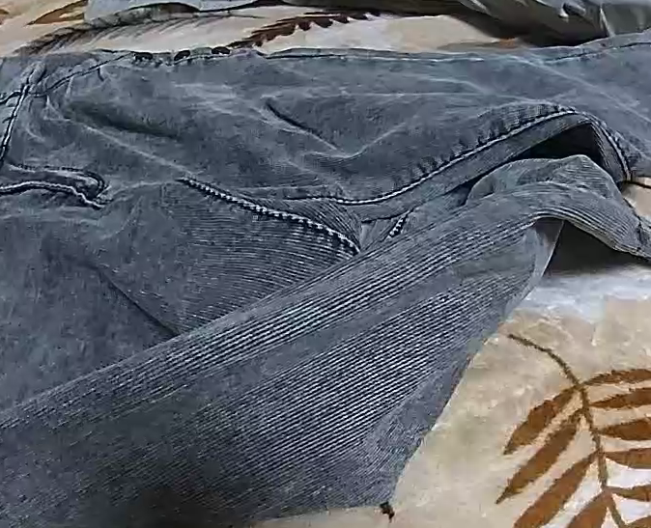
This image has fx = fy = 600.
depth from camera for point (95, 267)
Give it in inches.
10.7 in
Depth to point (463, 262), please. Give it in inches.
7.7 in
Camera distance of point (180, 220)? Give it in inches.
10.5 in
